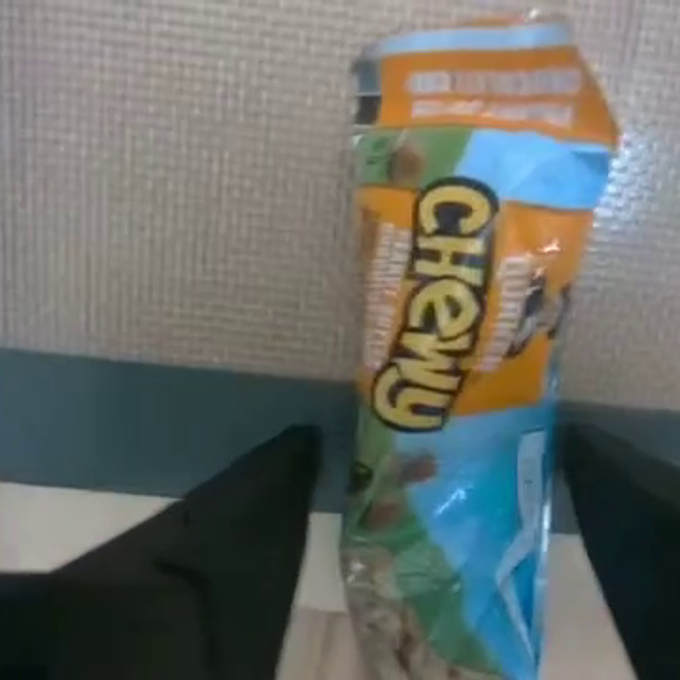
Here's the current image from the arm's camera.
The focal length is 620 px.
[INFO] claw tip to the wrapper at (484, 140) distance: 5.3cm.
